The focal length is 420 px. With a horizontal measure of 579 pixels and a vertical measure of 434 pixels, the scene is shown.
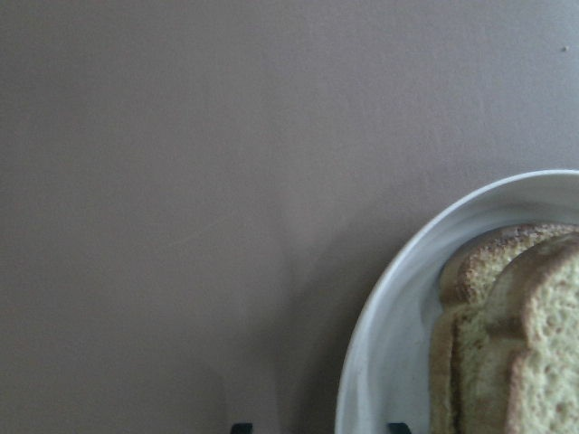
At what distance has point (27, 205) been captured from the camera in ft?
0.512

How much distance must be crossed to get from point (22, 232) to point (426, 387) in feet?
0.556

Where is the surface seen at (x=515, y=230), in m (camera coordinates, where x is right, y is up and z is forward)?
(0.095, -0.004, 0.177)

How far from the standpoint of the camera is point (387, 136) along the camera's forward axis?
18.7 centimetres

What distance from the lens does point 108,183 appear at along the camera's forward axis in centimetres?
16.2

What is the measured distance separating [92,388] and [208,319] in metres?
0.048

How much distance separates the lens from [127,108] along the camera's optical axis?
0.544ft

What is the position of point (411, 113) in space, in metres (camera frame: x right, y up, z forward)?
(0.055, 0.048, 0.190)

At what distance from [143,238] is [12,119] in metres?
0.065

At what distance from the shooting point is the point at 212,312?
166mm

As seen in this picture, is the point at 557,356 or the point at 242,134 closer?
the point at 557,356

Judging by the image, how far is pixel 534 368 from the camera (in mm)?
127

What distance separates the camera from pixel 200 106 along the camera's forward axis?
0.172 m

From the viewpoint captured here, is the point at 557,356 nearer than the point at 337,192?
Yes

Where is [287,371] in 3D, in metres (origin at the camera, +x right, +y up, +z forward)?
(-0.001, -0.061, 0.170)

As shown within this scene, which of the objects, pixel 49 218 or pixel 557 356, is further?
pixel 49 218

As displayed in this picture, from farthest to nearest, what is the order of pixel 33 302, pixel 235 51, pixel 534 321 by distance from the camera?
1. pixel 235 51
2. pixel 33 302
3. pixel 534 321

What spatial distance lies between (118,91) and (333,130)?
89 mm

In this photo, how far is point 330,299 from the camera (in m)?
0.176

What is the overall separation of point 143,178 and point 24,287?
0.191 ft

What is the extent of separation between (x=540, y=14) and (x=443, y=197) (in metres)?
0.109

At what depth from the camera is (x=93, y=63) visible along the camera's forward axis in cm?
16.4

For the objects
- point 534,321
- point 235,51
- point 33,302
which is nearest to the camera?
point 534,321
